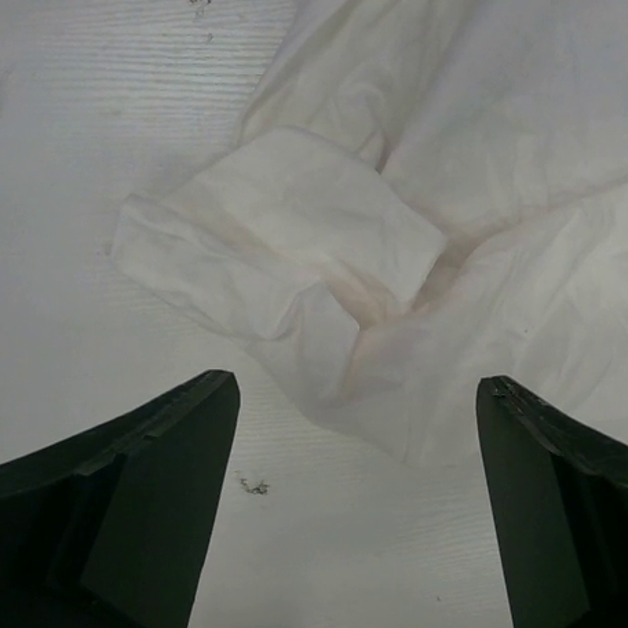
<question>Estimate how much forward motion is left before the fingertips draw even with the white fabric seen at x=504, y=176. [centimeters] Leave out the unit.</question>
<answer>16.0</answer>
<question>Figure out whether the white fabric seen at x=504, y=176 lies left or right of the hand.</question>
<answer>right</answer>
